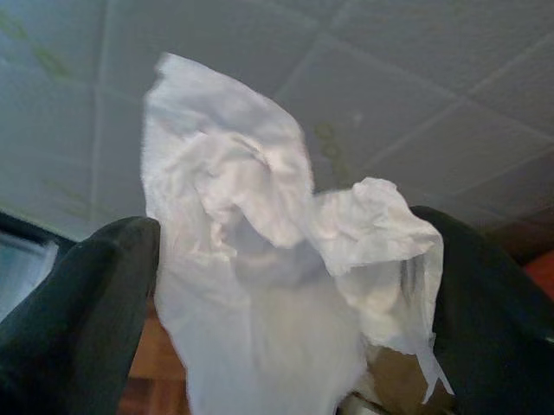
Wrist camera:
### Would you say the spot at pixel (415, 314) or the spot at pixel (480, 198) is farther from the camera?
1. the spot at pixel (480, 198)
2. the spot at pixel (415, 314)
1

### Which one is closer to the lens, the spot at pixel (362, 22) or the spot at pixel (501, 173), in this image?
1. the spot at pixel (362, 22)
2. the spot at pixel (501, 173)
1

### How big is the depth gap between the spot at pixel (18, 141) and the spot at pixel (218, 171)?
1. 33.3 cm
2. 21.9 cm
2

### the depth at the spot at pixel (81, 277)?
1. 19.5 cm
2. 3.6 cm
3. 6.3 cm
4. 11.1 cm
3

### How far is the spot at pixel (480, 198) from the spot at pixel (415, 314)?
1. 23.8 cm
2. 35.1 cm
2

